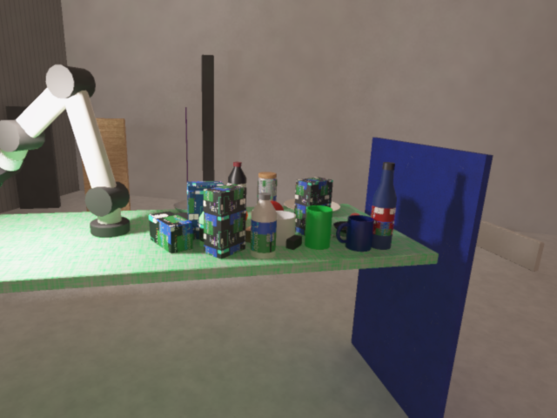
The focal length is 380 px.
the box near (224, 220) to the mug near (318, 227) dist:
10.0 inches
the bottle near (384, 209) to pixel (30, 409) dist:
52.6 inches
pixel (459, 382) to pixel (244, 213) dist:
46.0 inches
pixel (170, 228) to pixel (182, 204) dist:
16.9 inches
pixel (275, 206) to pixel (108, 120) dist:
50.4 inches
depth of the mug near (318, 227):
39.6 inches
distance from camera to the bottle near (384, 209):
40.1 inches
